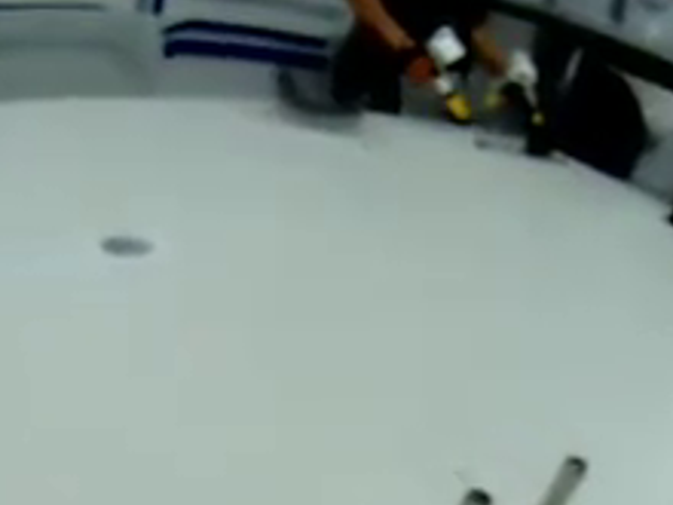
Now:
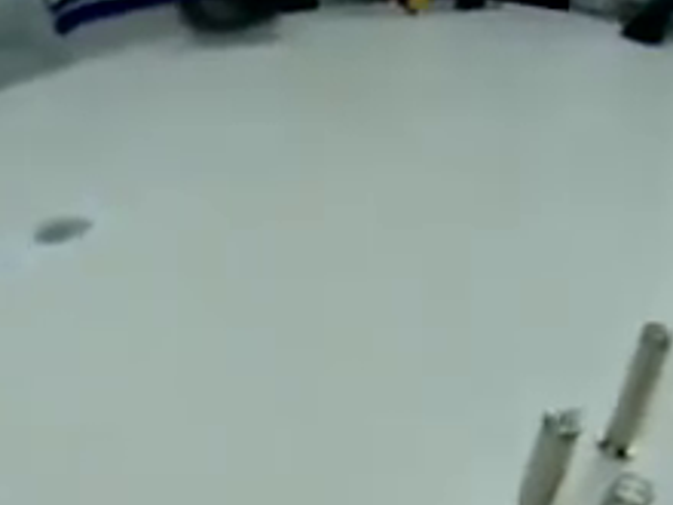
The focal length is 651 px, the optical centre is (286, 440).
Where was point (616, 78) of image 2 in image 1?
[646, 254]
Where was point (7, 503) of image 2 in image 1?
[33, 445]
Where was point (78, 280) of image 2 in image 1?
[131, 292]
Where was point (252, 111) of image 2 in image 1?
[313, 196]
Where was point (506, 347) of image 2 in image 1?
[460, 451]
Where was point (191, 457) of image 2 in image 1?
[189, 457]
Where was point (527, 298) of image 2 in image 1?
[491, 420]
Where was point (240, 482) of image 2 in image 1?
[222, 486]
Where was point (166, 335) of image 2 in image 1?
[193, 360]
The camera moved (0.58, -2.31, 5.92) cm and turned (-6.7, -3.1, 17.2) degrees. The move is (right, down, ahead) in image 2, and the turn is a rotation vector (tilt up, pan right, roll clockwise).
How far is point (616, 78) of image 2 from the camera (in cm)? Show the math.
Match in image 1: (646, 254)
Lens distortion: too large to triangulate
Depth by eye ≈ 73.3 cm
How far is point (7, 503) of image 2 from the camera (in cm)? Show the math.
Match in image 1: (33, 445)
Lens distortion: too large to triangulate
Depth by eye ≈ 23.4 cm
